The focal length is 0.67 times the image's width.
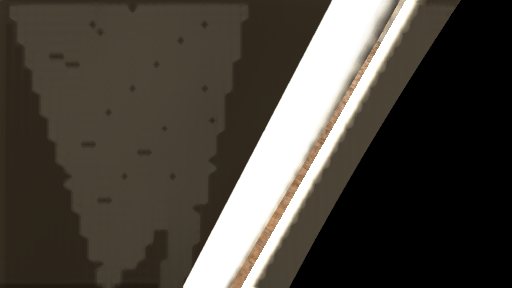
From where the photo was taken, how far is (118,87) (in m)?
0.098

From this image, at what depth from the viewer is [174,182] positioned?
184mm

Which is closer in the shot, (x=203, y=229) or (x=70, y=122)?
(x=70, y=122)

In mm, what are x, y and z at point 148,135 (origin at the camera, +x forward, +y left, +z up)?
(130, 40, 3)

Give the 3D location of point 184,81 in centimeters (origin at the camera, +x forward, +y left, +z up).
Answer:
(13.4, 2.8, 2.4)

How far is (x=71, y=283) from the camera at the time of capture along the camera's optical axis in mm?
136

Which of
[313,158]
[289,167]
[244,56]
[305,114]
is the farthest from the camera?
[313,158]

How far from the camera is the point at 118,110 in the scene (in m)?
0.104

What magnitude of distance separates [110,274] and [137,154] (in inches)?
3.02

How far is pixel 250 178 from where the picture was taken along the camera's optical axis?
44.0 cm

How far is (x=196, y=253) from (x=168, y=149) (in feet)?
0.789

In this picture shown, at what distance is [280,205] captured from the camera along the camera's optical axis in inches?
97.30

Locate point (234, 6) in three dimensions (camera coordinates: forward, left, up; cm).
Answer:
(13.9, 0.9, 5.5)

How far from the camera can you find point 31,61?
0.069 meters

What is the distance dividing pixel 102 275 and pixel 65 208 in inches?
2.75

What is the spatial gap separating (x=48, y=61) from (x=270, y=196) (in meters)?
0.974

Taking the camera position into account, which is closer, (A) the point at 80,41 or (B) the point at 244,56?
(A) the point at 80,41

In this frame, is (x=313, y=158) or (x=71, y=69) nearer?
(x=71, y=69)

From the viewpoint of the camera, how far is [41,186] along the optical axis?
0.091m

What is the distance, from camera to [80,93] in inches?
3.38

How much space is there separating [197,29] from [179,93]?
0.026m

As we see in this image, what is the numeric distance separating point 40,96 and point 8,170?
0.062ft

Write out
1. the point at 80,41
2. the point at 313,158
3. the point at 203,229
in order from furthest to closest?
the point at 313,158 → the point at 203,229 → the point at 80,41
